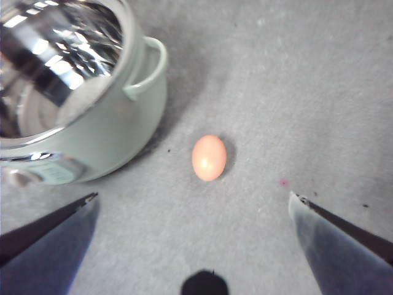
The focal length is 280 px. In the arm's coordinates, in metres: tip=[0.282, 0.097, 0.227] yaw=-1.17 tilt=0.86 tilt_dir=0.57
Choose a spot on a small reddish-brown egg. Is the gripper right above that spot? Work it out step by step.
Small reddish-brown egg: pixel (209, 157)
Spot straight below the gripper: (234, 251)
Error right in the image ~ -0.021 m
Error up in the image ~ 0.101 m
Image right, in the arm's axes = (cos(yaw), sin(yaw)) = (cos(-1.17), sin(-1.17)) = (0.390, -0.921)
Image up, in the arm's axes = (-sin(yaw), cos(yaw)) = (0.921, 0.390)
Move = error right * image right + error up * image up = -0.021 * (0.390, -0.921) + 0.101 * (0.921, 0.390) = (0.085, 0.059) m
Target = tip + move = (0.282, 0.097) + (0.085, 0.059) = (0.367, 0.156) m
Length of the move = sqrt(0.085**2 + 0.059**2) = 0.103 m
Lined up (within 0.02 m)? 0.103 >= 0.02, so no
